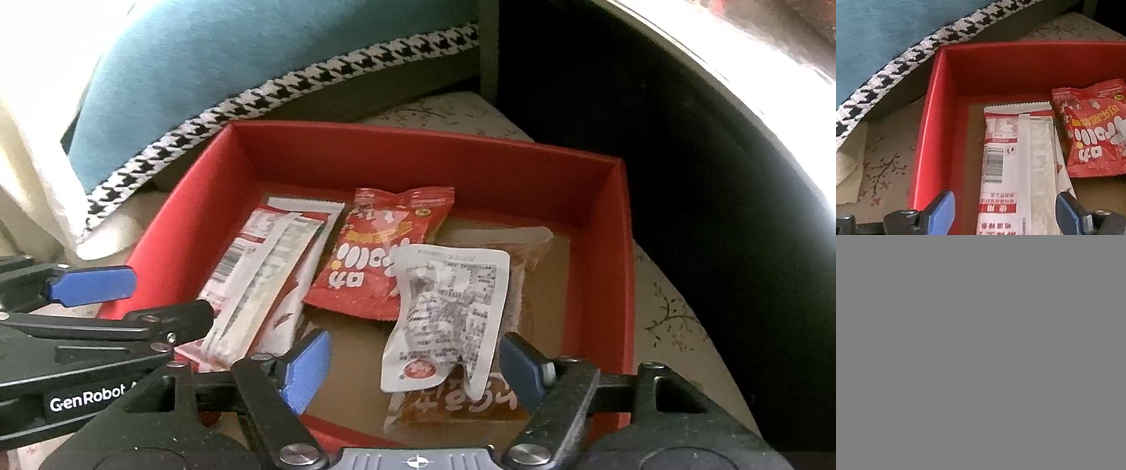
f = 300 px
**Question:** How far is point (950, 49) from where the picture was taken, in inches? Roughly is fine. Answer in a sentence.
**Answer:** It's about 10 in away.

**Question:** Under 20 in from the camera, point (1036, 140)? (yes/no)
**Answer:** yes

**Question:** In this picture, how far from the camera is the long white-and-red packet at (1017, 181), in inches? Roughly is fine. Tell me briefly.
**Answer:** About 8 in.

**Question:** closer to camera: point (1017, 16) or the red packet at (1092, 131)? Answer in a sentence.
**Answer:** The red packet at (1092, 131) is the nearer one.

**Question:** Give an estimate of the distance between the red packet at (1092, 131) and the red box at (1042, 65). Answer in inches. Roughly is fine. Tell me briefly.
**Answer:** Around 3 in.

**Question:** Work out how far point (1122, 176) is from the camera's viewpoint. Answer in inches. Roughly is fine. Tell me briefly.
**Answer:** Approximately 9 in.

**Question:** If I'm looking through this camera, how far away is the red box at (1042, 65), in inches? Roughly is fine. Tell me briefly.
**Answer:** 10 in.

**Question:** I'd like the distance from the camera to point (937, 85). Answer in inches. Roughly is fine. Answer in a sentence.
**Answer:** It's roughly 9 in from the lens.

